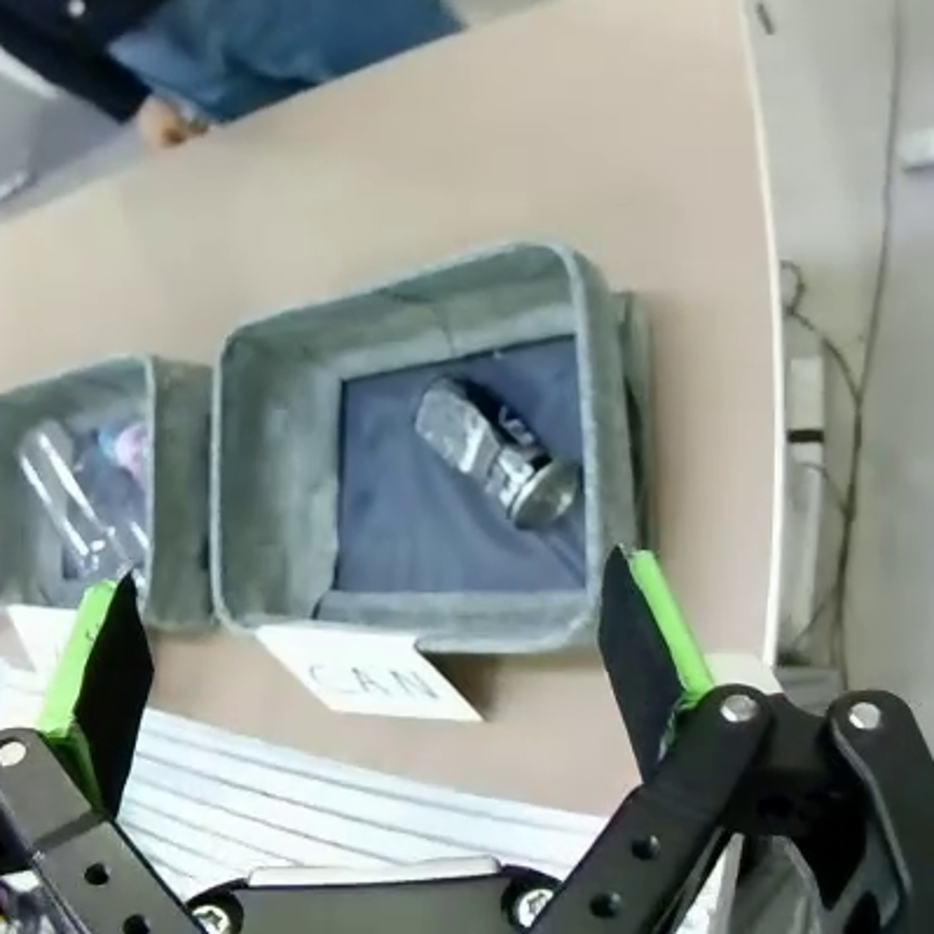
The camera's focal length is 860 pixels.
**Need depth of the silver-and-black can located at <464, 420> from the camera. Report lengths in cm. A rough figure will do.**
53 cm

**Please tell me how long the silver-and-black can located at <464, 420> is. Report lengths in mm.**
116 mm

